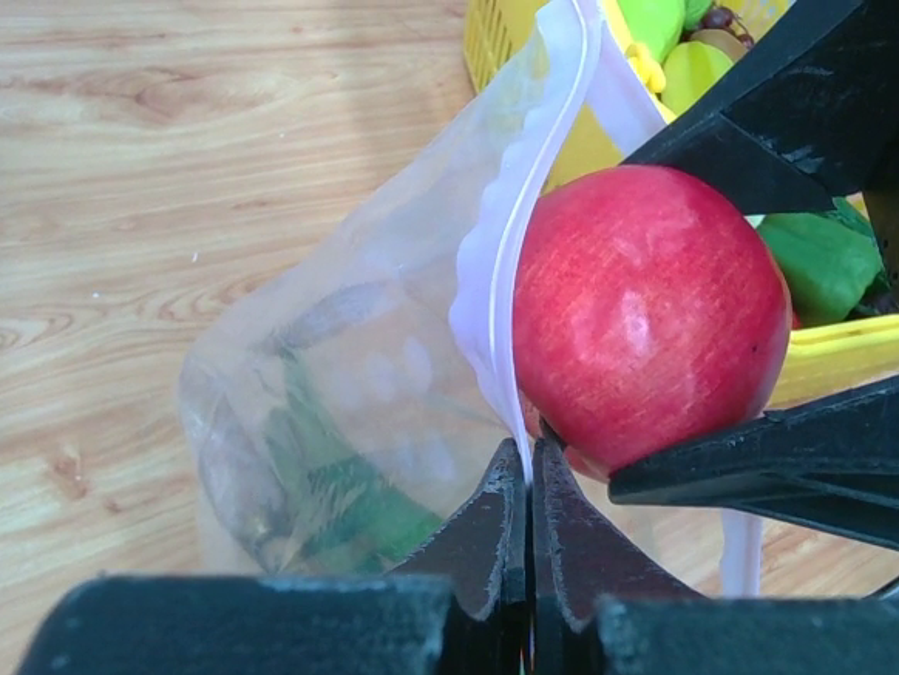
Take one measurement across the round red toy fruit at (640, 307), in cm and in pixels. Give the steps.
Physical span ≈ 6.0 cm
Opposite edges: (587, 177), (693, 435)
Apparent span = √((693 − 587)² + (435 − 177)²) = 279 px
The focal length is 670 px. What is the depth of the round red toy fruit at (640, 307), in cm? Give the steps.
Depth = focal length × physical span / apparent span = 670 × 6.0 / 279 = 14.4 cm
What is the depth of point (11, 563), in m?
0.356
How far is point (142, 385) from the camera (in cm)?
41.1
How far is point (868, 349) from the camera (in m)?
0.292
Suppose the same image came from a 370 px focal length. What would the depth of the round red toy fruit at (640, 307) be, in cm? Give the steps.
Depth = focal length × physical span / apparent span = 370 × 6.0 / 279 = 8.0 cm
